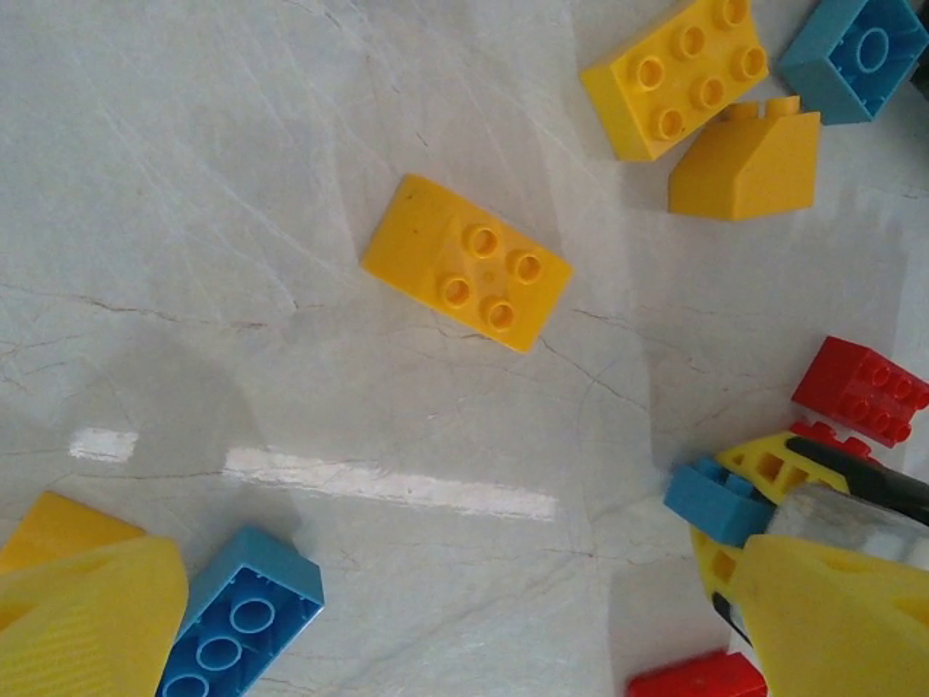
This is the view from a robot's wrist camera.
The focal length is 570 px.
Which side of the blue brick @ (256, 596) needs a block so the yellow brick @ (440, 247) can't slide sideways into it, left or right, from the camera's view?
right

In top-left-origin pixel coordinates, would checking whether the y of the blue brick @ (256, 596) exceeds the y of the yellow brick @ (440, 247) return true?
yes

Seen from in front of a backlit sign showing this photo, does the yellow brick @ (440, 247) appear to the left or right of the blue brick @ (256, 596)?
right

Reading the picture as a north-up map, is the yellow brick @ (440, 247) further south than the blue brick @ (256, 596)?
no

